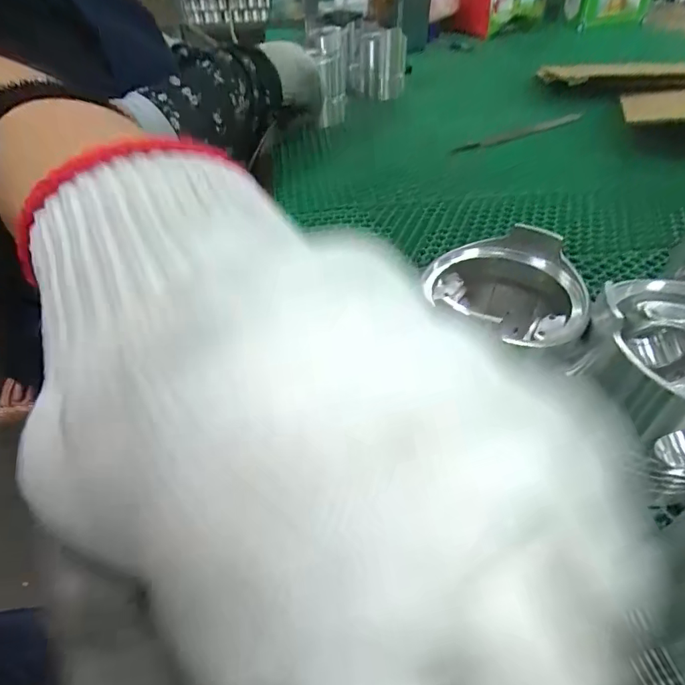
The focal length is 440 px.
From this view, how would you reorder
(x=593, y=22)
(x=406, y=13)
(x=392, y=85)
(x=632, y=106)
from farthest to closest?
(x=593, y=22) > (x=406, y=13) > (x=392, y=85) > (x=632, y=106)

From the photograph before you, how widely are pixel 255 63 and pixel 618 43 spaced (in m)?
1.146

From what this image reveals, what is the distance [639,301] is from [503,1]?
3.678 feet

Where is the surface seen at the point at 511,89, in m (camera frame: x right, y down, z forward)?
(0.368, -0.550, 0.959)

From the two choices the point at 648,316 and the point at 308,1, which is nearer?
the point at 648,316

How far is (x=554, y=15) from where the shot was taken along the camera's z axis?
3.624ft

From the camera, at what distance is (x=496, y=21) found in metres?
1.014

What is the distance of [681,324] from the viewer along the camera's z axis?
0.224 meters

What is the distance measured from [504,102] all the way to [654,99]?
0.388m

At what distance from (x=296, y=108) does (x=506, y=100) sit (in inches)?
25.60

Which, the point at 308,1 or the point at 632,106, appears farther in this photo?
the point at 308,1

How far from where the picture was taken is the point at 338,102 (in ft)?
2.040

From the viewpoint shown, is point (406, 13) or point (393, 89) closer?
point (393, 89)

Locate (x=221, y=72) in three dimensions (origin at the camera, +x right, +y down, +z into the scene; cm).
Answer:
(-11.5, -25.5, 41.6)

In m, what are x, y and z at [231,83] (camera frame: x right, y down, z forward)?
(-0.110, -0.254, 0.433)

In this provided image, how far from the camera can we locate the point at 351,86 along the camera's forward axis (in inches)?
28.22

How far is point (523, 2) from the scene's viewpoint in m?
1.020

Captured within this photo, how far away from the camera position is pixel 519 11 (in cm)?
102.8

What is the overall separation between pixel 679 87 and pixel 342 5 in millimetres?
974

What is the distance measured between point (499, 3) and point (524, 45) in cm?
12.8

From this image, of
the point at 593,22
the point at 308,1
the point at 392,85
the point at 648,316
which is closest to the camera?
the point at 648,316

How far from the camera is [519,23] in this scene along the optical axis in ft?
3.412

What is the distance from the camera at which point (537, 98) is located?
69.1 centimetres
